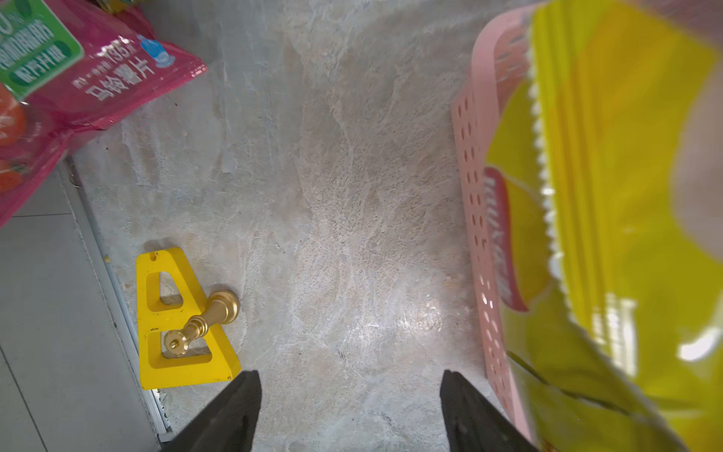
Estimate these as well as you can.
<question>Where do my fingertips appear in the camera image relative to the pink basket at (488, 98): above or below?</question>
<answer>Below.</answer>
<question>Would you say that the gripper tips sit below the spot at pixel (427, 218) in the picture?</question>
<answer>Yes.</answer>
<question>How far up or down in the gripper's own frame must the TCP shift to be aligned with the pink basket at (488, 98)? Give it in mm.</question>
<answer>Up 89 millimeters.</answer>
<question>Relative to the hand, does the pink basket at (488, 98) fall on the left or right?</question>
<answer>Right.</answer>
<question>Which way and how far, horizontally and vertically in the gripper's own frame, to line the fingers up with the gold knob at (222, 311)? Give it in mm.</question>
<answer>Left 115 millimeters and down 70 millimeters.</answer>
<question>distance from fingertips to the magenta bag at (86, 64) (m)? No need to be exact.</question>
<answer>Approximately 0.23 meters.</answer>
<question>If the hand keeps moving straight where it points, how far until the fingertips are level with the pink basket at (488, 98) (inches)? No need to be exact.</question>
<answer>Approximately 3 inches.</answer>
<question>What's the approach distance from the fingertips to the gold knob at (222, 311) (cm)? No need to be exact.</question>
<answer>Approximately 11 centimeters.</answer>
